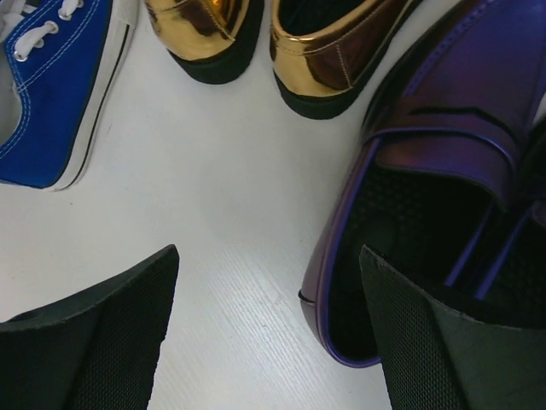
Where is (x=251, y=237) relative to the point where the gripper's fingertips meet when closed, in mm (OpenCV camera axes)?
(-16, 7, 141)

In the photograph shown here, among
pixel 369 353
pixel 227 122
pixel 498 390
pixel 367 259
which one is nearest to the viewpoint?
pixel 498 390

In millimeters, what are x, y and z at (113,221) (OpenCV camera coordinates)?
(-152, 15, 318)

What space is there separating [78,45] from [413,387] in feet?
1.10

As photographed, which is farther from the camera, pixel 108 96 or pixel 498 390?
pixel 108 96

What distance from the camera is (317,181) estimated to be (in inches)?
10.96

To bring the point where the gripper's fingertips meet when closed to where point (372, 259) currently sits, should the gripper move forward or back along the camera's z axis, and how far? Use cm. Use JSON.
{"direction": "back", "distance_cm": 2.0}

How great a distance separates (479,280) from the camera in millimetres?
175

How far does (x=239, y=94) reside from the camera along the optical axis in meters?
0.29

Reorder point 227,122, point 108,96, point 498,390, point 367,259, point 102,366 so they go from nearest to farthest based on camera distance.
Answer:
point 498,390, point 102,366, point 367,259, point 227,122, point 108,96

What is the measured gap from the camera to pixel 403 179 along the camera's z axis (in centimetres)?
23.4

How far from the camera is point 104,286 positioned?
0.10 m

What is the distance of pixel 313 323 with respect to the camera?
0.630 ft

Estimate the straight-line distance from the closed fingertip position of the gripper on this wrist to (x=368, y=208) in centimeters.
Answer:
11.4

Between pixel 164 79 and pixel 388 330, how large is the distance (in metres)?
0.29

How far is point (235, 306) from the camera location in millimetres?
294

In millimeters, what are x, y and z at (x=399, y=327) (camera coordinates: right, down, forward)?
(39, 37, 102)

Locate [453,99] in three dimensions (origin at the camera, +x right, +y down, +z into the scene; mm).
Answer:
(107, -63, 194)

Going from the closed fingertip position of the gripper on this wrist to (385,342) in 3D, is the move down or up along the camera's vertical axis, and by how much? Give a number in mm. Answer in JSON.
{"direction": "down", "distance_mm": 27}

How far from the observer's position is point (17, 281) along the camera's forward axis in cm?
34.1

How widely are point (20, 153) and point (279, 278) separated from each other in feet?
0.78

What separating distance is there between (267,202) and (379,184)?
0.10 meters

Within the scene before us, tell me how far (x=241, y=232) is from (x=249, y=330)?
86mm

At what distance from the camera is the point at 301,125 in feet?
0.92

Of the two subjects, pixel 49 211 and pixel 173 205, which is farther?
pixel 49 211

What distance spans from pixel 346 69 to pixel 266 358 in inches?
9.39

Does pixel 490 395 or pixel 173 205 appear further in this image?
pixel 173 205
